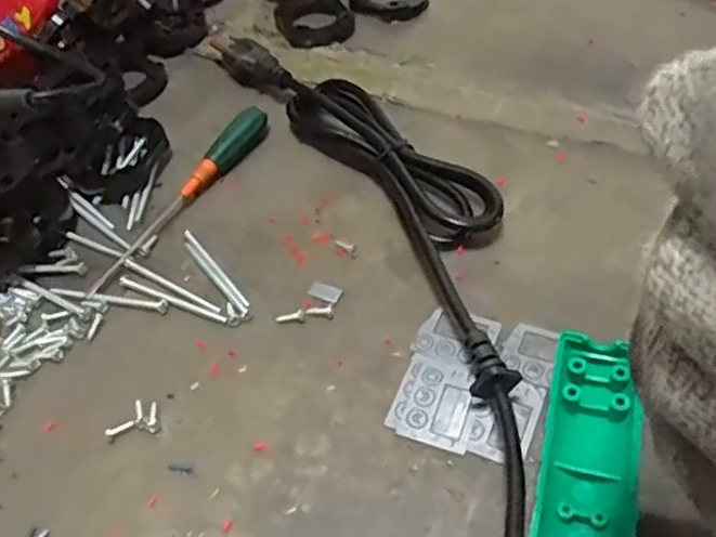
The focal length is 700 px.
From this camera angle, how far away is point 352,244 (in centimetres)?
35.8

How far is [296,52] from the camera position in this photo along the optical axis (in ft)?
1.567

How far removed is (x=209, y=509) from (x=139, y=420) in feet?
0.170

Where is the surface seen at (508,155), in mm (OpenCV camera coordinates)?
(84, -63, 393)

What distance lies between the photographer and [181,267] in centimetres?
35.6

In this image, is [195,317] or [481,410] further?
[195,317]

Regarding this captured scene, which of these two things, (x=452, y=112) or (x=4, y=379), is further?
(x=452, y=112)

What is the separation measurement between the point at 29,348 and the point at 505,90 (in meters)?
0.304

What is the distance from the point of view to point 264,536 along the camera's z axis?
266 millimetres

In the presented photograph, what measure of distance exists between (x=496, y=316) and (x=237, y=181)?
166mm

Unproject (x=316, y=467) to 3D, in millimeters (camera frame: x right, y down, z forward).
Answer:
(-17, 80, 282)

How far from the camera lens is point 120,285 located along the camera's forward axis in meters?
0.350

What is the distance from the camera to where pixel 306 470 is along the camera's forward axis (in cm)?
28.2

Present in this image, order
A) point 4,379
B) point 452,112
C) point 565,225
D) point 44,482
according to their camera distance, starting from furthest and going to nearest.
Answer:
point 452,112, point 565,225, point 4,379, point 44,482

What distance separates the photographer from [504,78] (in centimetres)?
44.2

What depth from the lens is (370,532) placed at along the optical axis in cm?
26.4

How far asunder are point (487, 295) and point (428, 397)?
0.208ft

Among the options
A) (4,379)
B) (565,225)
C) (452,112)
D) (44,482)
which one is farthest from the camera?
(452,112)

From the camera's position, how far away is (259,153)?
0.412 metres

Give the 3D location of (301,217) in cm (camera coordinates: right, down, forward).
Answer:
(-3.0, -2.8, 37.7)

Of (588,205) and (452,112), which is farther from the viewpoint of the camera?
(452,112)

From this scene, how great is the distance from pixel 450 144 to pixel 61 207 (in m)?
0.218

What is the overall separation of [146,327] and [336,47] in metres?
0.246
